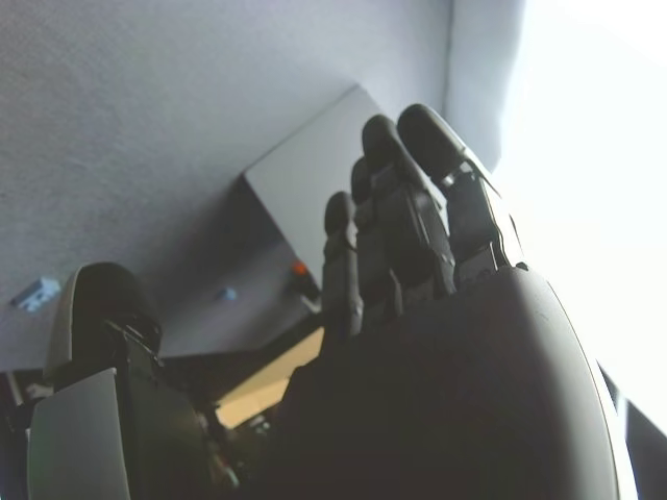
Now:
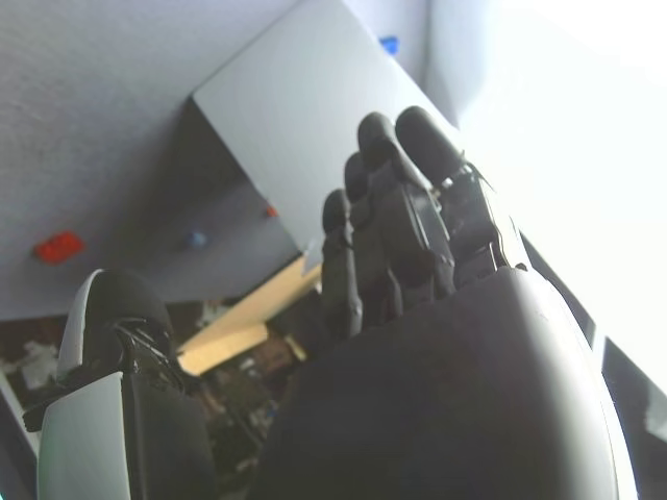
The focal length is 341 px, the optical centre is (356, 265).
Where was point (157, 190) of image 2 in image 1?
[203, 250]
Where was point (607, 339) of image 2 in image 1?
[628, 401]
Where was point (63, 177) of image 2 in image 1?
[127, 240]
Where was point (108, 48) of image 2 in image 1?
[184, 139]
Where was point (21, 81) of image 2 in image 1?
[111, 165]
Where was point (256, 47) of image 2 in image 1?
[301, 135]
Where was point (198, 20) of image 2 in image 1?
[256, 116]
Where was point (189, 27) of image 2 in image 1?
[248, 122]
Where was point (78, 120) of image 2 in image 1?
[150, 194]
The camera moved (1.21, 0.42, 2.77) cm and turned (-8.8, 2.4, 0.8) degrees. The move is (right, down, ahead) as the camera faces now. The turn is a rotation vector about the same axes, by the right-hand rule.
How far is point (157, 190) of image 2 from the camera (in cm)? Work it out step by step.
Same point in image 1: (203, 250)
Lens distortion: small
Corrected for the turn = (203, 250) rotated by (8.8, -2.4, -0.8) degrees = (182, 198)
Shift in x = 182 - 157 = 25 px
Pixels from centre = 182 - 356 = -174 px
Depth = (focal length * move right - pixels from centre * move ahead) / shift = (341 * 1.21 - (-174) * 2.77) / 25 = (412.61 - (-481.98)) / 25 = 894.59 / 25 = 35.8 cm
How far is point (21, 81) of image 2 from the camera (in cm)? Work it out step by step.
Same point in image 1: (111, 165)
Lens distortion: too large to triangulate
Depth: about 19.7 cm
